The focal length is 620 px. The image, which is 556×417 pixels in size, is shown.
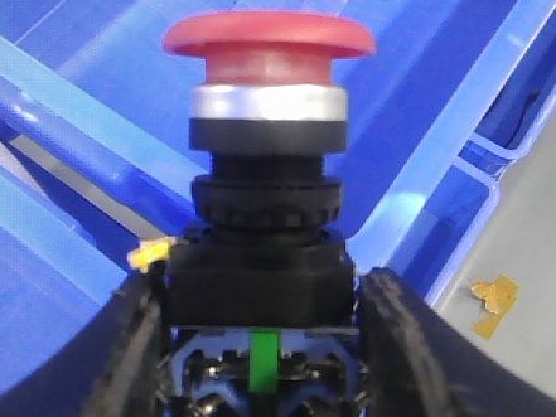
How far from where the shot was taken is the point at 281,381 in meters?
0.111

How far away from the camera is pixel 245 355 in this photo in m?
0.111

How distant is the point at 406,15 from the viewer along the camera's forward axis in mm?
487

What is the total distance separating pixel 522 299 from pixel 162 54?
0.917m

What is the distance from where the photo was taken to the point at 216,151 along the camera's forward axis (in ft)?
0.345

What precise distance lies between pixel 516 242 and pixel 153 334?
1187mm

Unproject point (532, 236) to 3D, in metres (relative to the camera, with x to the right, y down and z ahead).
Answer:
(0.480, 0.051, 1.196)

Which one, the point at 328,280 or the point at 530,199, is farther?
the point at 530,199

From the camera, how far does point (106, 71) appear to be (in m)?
0.450

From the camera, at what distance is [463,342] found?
9.1 centimetres

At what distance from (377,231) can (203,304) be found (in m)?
0.148

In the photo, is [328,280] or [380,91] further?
[380,91]

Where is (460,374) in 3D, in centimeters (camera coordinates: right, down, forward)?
(2.3, 2.1, 8.1)

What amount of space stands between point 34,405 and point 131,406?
0.020 m

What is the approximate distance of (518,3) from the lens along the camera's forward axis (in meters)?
0.291

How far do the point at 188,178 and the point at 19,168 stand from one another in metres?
0.216

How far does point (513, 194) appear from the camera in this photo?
1.228 meters

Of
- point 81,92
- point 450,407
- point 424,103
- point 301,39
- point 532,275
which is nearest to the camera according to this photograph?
point 450,407

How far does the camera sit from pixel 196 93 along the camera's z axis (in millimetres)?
105

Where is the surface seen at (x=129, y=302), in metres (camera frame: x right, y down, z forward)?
(-0.025, 0.016, 0.103)

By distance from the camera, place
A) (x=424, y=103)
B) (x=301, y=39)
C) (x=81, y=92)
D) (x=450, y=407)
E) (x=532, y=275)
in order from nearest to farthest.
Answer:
1. (x=450, y=407)
2. (x=301, y=39)
3. (x=81, y=92)
4. (x=424, y=103)
5. (x=532, y=275)

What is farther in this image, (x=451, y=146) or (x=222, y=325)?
(x=451, y=146)

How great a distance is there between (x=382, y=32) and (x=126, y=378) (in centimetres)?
43.8
